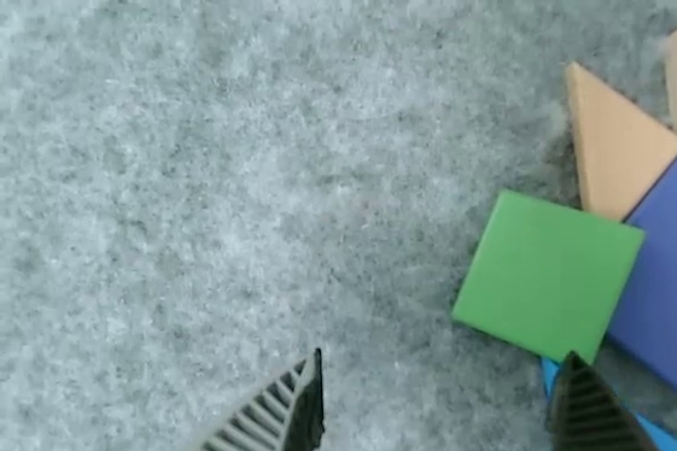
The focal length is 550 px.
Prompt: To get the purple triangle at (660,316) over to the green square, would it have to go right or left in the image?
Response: left

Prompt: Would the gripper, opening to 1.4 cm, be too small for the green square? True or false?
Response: true

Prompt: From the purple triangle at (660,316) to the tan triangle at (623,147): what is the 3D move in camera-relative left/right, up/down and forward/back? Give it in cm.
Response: left: 1, then up: 4, then forward: 0

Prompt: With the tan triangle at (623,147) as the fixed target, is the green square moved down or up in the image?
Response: up

